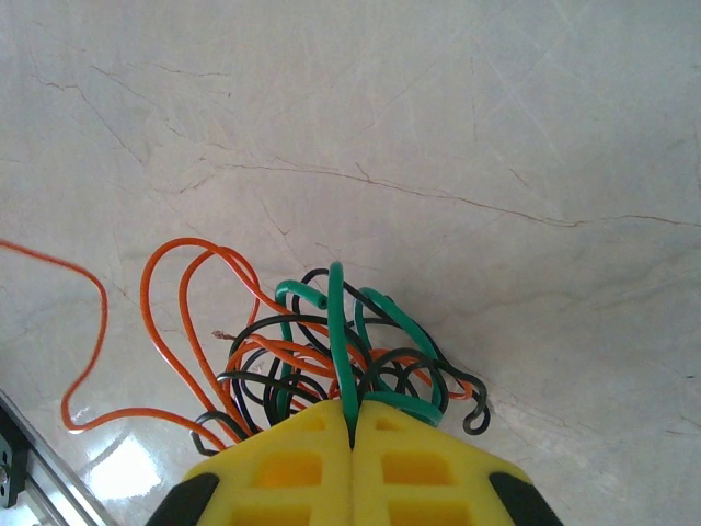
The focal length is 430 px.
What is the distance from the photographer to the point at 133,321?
0.703ft

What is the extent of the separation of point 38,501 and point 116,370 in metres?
0.176

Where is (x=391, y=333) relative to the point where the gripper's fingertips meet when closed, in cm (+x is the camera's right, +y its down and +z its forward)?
(1.3, -1.3, 4.7)

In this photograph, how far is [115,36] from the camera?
0.613 feet

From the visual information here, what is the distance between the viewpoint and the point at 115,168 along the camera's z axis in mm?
202

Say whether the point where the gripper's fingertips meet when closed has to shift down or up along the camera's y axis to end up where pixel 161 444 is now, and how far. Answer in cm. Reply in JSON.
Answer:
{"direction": "down", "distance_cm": 5.7}

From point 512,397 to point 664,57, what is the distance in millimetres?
92

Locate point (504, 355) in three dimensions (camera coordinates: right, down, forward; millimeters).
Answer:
(46, 26, 123)

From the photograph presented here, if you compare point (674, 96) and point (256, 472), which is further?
point (674, 96)

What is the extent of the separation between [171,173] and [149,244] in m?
0.037

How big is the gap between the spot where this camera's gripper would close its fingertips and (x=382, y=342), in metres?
0.051

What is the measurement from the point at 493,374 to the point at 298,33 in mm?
123

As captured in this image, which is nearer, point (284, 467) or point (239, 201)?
point (284, 467)

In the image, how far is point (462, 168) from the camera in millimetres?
120

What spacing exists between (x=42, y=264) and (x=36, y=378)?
83 mm

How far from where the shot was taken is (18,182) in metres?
0.252

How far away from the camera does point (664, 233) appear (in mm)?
99

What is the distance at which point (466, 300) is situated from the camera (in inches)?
4.96

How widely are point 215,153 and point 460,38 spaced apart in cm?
9.9

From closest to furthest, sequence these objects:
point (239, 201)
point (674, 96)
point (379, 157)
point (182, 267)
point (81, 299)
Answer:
point (674, 96)
point (379, 157)
point (239, 201)
point (182, 267)
point (81, 299)

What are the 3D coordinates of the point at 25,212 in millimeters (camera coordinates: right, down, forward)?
(-190, -31, 253)

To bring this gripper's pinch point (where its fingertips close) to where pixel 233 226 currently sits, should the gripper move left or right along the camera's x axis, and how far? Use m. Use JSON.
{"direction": "left", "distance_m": 0.045}

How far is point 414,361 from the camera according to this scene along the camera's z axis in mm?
118

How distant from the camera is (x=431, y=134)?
0.405 feet

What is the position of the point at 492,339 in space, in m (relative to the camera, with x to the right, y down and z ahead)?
(0.042, 0.022, 0.124)

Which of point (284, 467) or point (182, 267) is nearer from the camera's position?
point (284, 467)

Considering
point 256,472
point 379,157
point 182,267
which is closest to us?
point 256,472
